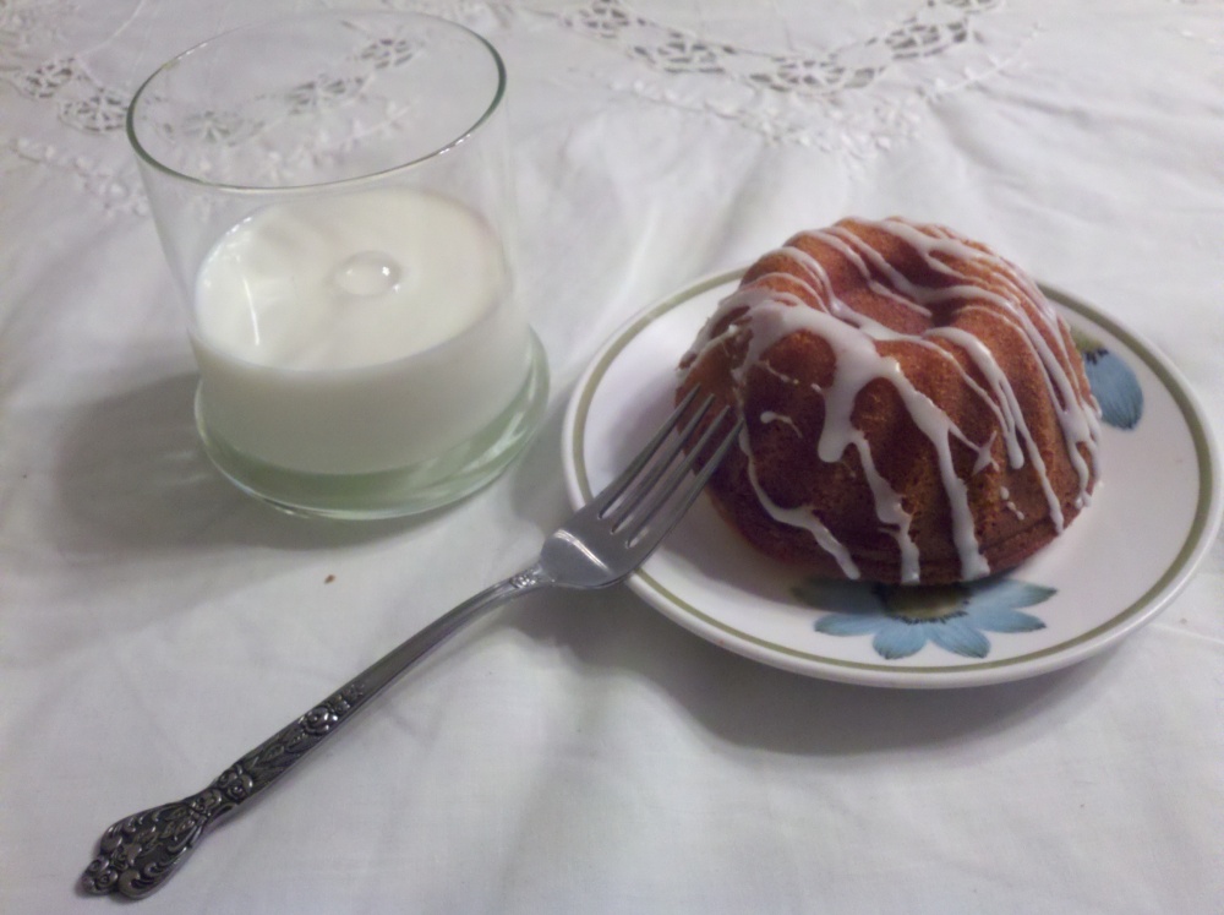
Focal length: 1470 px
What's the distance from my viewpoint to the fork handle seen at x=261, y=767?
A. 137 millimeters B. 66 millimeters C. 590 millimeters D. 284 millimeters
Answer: D.
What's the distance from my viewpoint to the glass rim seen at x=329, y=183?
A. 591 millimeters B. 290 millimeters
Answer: B.
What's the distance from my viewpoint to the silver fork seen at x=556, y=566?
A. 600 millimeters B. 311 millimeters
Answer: B.
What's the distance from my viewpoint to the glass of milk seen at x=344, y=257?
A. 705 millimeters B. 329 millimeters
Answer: B.
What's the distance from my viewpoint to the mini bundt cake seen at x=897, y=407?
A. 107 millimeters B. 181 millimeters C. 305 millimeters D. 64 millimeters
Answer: C.
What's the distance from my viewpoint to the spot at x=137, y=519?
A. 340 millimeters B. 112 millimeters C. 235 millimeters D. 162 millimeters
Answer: A.
